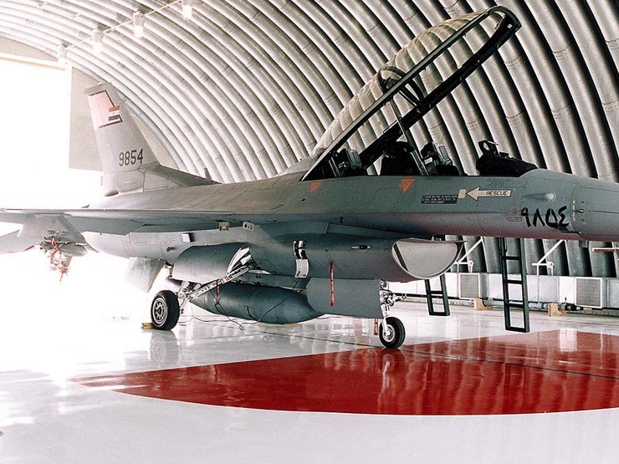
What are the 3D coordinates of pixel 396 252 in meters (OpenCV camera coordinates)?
(0.96, 0.22, 7.51)

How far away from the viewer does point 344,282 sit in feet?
26.4

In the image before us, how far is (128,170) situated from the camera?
1251 cm

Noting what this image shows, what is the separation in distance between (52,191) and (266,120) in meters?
6.44

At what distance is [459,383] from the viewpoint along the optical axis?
20.6ft

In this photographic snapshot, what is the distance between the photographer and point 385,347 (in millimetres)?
8599

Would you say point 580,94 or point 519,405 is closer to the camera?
point 519,405

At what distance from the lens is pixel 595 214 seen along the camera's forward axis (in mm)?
6716

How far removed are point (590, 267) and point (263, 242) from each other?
7.55m

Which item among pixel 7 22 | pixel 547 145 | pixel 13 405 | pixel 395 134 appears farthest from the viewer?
pixel 7 22

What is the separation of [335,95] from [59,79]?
911 cm

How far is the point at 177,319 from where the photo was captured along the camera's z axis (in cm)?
1034

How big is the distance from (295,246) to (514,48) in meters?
6.63

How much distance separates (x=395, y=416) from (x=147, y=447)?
1756 millimetres

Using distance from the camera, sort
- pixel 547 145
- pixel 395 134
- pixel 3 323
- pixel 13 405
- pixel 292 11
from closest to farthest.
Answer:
1. pixel 13 405
2. pixel 395 134
3. pixel 3 323
4. pixel 547 145
5. pixel 292 11

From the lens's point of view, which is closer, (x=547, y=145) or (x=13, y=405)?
(x=13, y=405)

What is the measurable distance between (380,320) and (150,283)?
13.4 feet

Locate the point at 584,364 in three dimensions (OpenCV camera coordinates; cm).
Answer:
(298, 144, 740)

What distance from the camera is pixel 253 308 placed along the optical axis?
9249 mm

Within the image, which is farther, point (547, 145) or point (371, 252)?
point (547, 145)

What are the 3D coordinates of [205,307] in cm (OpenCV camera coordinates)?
(-148, 107, 1012)

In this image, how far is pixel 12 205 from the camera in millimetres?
18873

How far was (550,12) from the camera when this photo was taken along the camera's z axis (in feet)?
37.5
